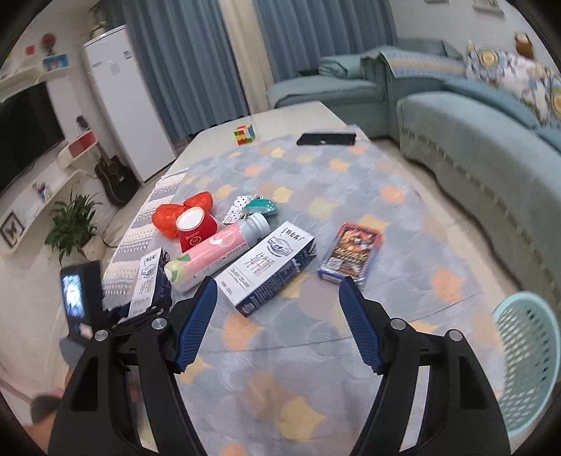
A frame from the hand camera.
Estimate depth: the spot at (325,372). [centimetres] Roughly 18.2 centimetres.
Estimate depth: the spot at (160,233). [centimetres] Roughly 43.1 centimetres.
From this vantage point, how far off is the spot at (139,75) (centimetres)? Roughly 128.7 centimetres.
